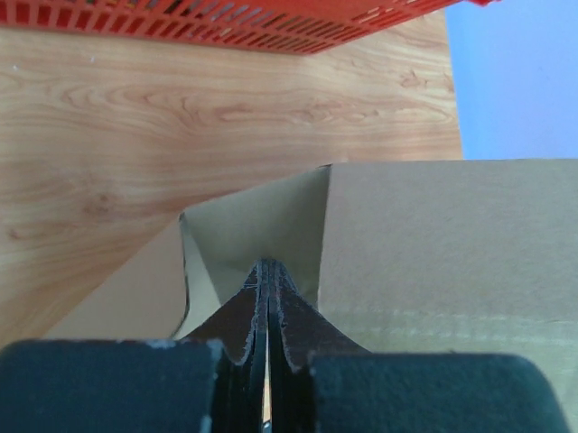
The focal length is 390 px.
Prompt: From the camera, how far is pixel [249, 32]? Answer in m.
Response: approx. 0.40m

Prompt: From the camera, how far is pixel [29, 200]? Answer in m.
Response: approx. 0.31m

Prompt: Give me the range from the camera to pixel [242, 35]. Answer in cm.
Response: approx. 41cm

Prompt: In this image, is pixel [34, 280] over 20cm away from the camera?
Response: yes

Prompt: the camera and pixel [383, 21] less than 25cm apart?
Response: no

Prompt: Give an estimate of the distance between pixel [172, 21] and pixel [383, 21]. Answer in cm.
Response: approx. 22cm

